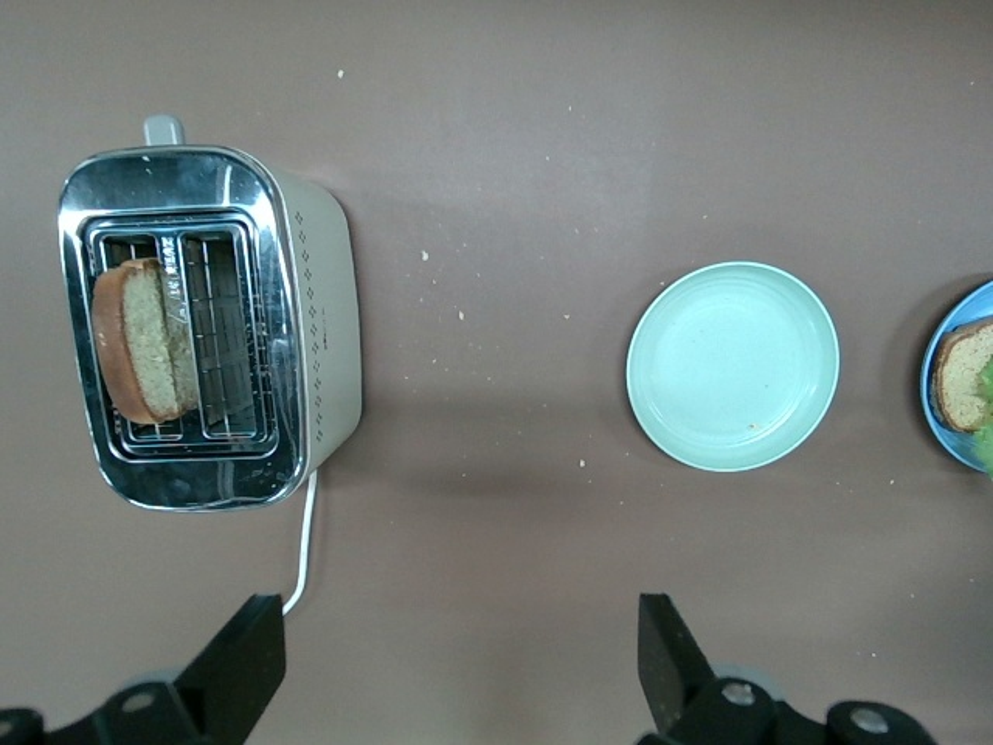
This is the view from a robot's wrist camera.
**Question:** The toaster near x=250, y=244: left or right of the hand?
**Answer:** left

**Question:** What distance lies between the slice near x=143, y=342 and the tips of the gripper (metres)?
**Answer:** 0.309 m

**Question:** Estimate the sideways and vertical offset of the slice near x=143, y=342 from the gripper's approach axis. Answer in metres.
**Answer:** left by 0.213 m / up by 0.067 m

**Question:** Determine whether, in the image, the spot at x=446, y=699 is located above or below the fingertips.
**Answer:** below

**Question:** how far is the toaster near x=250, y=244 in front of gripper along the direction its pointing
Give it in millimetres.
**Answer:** 237 mm

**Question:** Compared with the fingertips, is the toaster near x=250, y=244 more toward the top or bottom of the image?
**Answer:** top

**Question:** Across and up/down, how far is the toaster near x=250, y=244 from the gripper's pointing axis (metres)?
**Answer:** left by 0.153 m / up by 0.130 m

